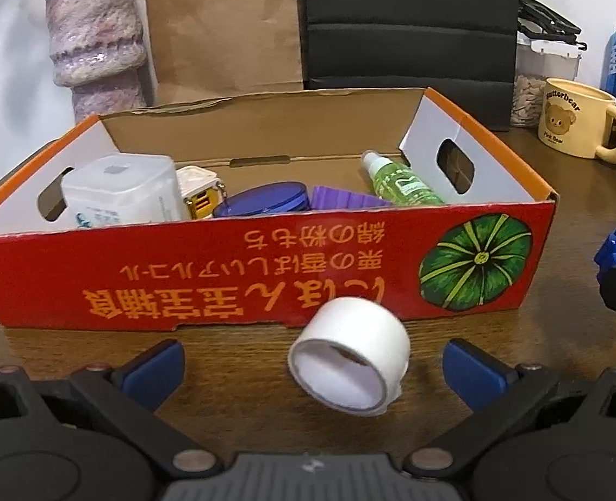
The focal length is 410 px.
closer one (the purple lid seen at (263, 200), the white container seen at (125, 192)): the white container
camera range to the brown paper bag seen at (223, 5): 433 mm
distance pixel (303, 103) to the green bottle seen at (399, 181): 142 mm
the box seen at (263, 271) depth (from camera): 184 mm
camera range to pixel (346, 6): 398 mm
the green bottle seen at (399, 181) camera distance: 276 mm
